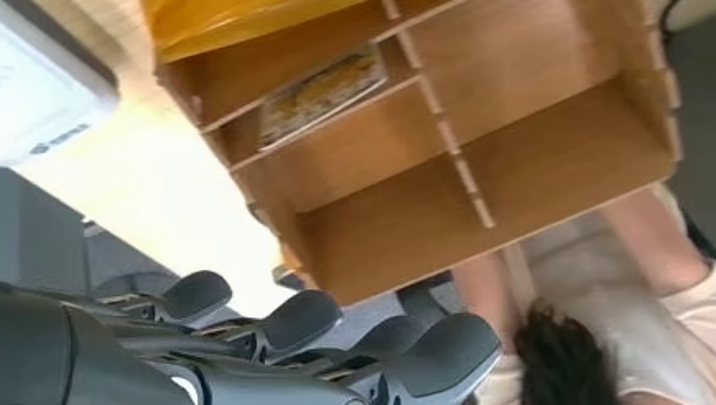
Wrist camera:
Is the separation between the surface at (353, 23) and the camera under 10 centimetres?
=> no
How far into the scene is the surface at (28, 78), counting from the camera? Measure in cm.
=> about 31.4 centimetres
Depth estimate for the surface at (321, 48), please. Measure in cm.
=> about 29.7 centimetres
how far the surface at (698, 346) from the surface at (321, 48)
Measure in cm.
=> about 85.6 centimetres
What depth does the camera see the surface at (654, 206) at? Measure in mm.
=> about 966 millimetres
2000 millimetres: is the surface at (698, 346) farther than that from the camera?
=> no
